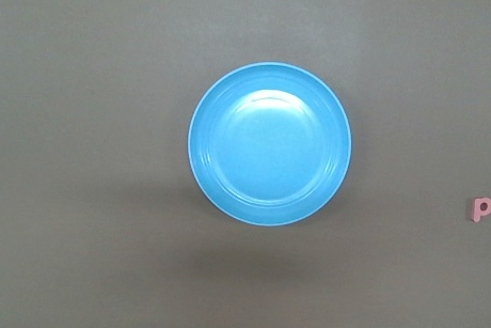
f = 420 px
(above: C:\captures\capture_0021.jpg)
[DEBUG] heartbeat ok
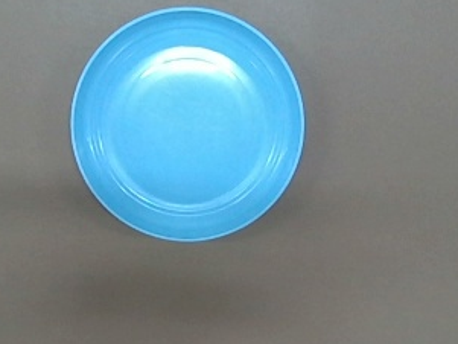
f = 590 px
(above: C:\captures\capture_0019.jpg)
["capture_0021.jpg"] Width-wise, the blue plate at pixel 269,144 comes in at 19.9 centimeters.
